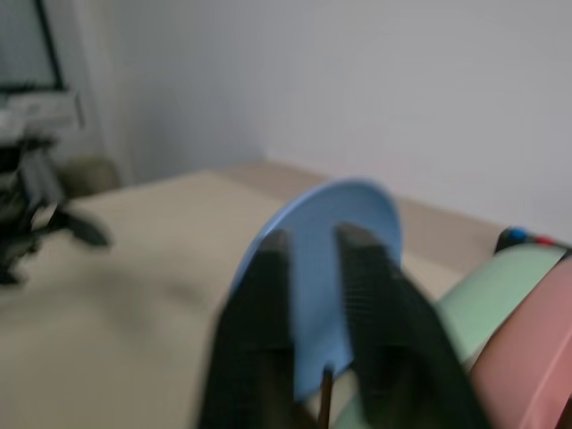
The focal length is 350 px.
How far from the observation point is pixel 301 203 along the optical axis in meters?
0.204

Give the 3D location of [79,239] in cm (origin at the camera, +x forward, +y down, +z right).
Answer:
(29.7, 2.1, -17.2)

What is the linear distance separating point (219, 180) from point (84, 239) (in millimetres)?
574

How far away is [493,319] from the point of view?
13.1cm

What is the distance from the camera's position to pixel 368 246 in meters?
0.078

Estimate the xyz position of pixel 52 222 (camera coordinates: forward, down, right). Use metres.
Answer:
(0.304, 0.008, -0.200)

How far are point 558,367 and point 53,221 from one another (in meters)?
0.348

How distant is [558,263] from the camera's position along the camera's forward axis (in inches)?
5.84

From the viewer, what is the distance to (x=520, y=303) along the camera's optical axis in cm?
13.4

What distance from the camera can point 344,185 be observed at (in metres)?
0.238

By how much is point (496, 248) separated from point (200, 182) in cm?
62.1

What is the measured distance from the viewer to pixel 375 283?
69mm

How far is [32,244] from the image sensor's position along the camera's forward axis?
30.2cm

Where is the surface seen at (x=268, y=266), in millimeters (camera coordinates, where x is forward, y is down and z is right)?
(73, 11, -3)

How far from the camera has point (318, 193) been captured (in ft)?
0.714
